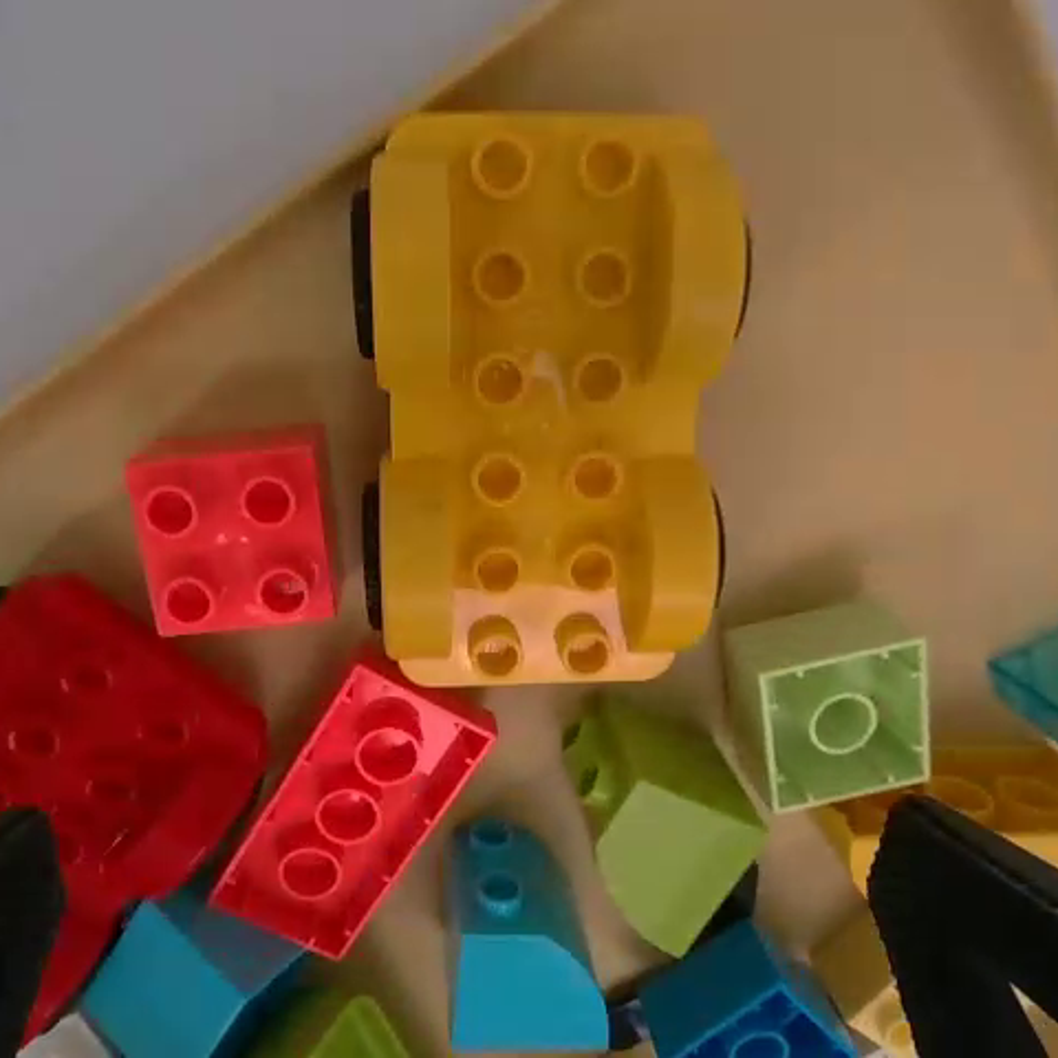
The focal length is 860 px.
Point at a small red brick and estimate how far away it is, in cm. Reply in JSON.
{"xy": [232, 532], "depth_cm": 15.3}
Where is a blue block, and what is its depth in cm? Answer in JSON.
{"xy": [746, 995], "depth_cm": 18.3}
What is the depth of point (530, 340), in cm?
14.4
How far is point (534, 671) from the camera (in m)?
0.163
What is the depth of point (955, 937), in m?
0.080
